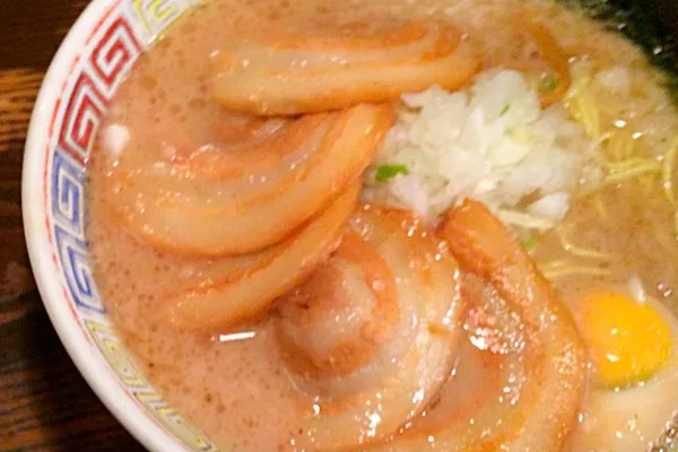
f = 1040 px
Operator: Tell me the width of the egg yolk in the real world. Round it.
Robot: ~0.03 m
